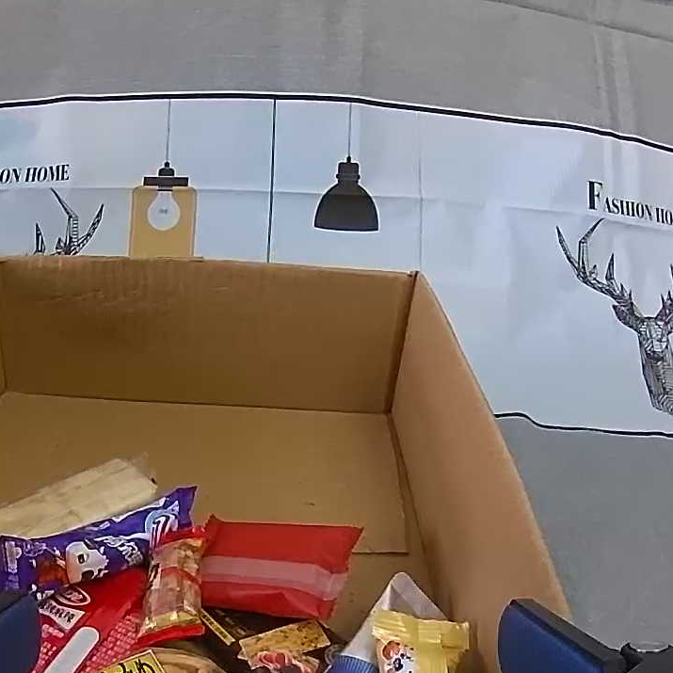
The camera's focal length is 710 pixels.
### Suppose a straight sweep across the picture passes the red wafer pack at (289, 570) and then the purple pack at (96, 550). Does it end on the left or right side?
left

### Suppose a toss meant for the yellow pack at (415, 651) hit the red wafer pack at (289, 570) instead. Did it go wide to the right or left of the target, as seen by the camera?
left

